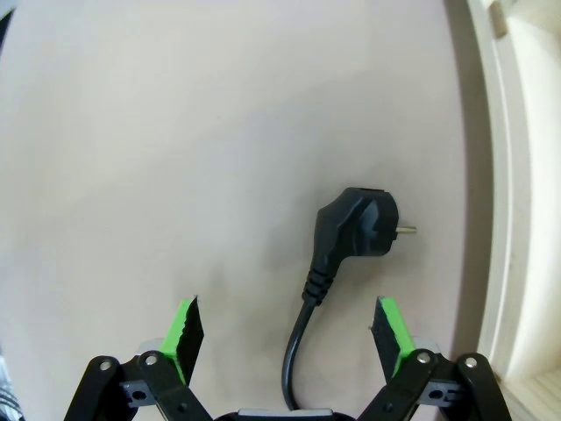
Measured from the camera, the surface at [209, 82] is 18.4 cm away.
Comparing the surface at [402, 45] with the surface at [530, 194], the object at greater depth is the surface at [402, 45].
In the real scene, the surface at [209, 82] and the surface at [530, 194] are separated by 18.8 cm, point to point.
The camera is separated from the surface at [511, 74] by 11.1 cm.
The surface at [115, 59] appears at a camera distance of 18.7 cm.
